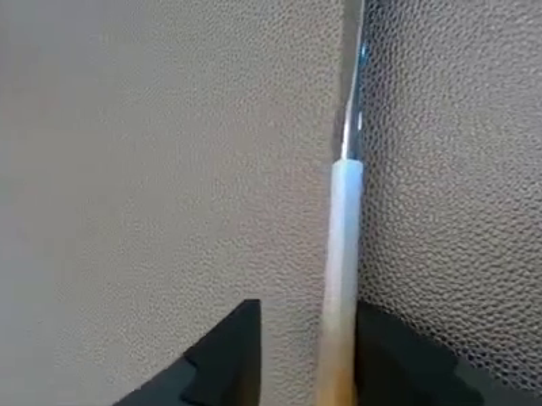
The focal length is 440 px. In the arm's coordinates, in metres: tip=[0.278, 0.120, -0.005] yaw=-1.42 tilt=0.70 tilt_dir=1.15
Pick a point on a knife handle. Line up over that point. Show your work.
Knife handle: at (335, 340)
Going straight down, the gripper lands at: (327, 313)
Offset right in the picture ≈ 0.010 m
Offset up in the picture ≈ -0.003 m
Picture right, in the arm's axes = (cos(yaw), sin(yaw)) = (cos(-1.42), sin(-1.42)) = (0.150, -0.989)
Picture up, in the arm's axes = (-sin(yaw), cos(yaw)) = (0.989, 0.150)
Move = offset right × picture right + offset up × picture up = 0.010 × (0.150, -0.989) + (-0.003) × (0.989, 0.150) = (-0.001, -0.010) m
New position = tip + move = (0.278, 0.120) + (-0.001, -0.010) = (0.277, 0.110) m
Distance to move = √((-0.001)² + (-0.010)²) = 0.010 m
Lined up before the move (within 0.02 m)? 0.010 < 0.02, so yes
